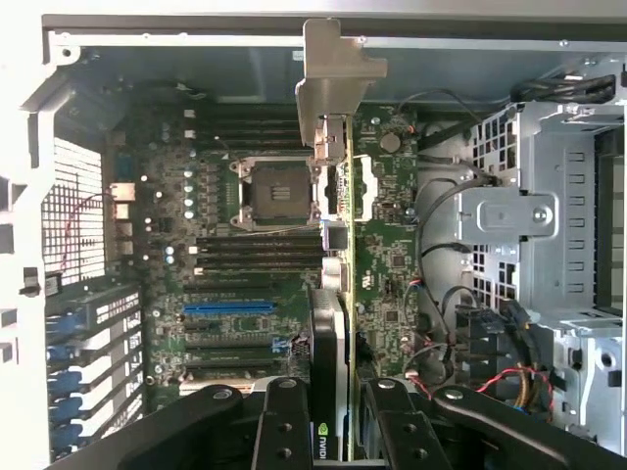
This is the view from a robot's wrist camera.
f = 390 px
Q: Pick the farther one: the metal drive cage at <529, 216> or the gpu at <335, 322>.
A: I'd go with the metal drive cage.
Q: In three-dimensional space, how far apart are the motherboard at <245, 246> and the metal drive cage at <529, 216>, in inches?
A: ~10.4 in
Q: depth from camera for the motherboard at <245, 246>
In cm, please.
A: 39.4 cm from the camera.
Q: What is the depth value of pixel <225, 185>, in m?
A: Somewhere near 0.394 m.
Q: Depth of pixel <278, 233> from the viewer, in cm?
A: Somewhere near 39.6 cm.
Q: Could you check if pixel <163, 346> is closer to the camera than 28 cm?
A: No
